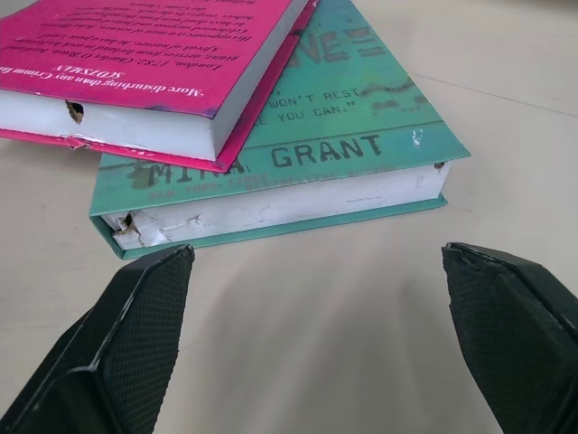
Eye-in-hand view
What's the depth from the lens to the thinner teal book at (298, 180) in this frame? Looks like 0.148 meters.
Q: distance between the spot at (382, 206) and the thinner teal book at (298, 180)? The distance is about 0.053 meters.
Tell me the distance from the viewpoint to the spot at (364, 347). Its depth is about 0.136 meters.
